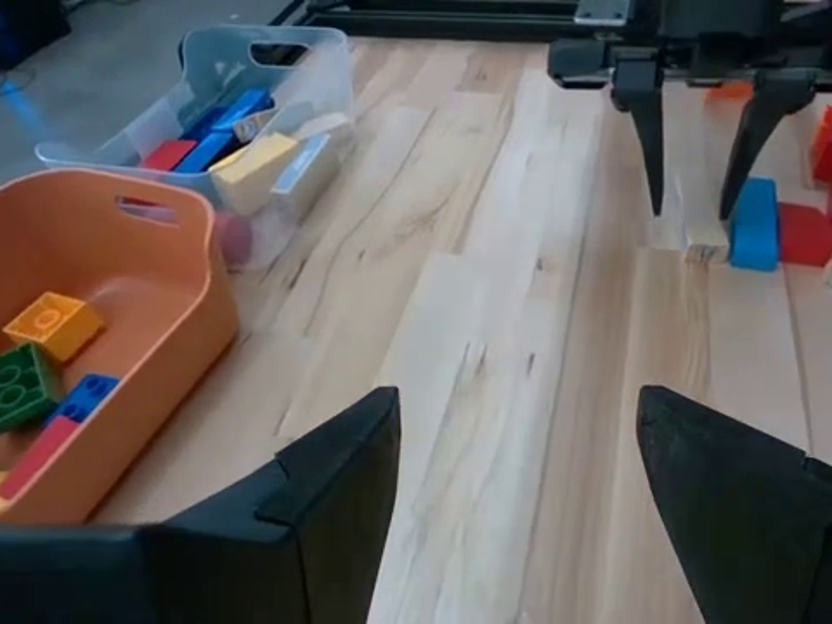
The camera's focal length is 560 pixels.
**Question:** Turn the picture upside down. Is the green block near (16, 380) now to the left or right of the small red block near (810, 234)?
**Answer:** right

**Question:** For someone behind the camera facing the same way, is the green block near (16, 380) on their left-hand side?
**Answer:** yes

